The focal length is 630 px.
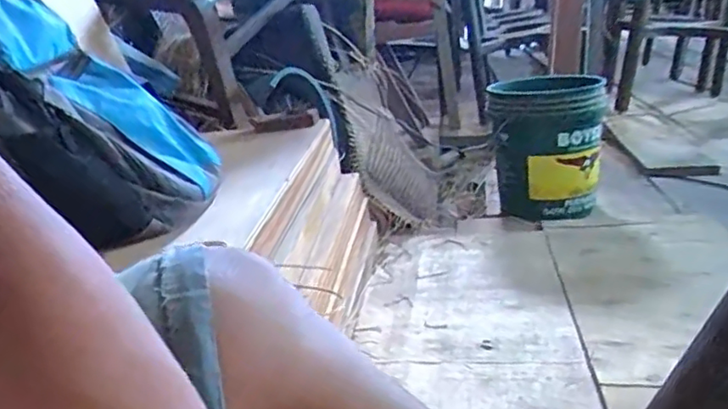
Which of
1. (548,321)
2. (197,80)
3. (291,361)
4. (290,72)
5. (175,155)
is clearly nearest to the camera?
(291,361)

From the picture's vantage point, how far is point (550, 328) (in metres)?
1.102

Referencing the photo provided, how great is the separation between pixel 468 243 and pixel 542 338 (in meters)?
0.400

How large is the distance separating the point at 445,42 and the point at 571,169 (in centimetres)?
131.5

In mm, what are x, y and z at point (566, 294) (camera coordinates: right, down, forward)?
(389, 172, 1204)

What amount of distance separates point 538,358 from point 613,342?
133 millimetres

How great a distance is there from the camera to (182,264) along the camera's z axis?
349 millimetres

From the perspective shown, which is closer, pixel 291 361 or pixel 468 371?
pixel 291 361

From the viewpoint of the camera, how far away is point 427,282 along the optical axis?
4.252ft

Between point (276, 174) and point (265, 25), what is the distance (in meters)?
0.596

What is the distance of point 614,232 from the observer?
1467 millimetres

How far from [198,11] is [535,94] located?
867 millimetres

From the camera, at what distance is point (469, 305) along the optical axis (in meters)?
1.191

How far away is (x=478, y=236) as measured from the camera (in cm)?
147.5

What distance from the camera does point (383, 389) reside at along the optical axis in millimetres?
374

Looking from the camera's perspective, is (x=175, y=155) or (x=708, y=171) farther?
(x=708, y=171)

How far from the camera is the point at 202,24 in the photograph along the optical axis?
128.8 cm

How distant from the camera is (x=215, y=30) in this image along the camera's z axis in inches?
51.12

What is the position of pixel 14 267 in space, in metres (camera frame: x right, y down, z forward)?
(-0.112, 0.020, 0.200)

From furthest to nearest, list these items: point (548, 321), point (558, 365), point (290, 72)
point (290, 72) > point (548, 321) > point (558, 365)

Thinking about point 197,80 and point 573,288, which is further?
point 197,80

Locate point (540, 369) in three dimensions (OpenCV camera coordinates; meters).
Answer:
(0.280, 0.261, 0.991)

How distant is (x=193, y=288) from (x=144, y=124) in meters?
0.620
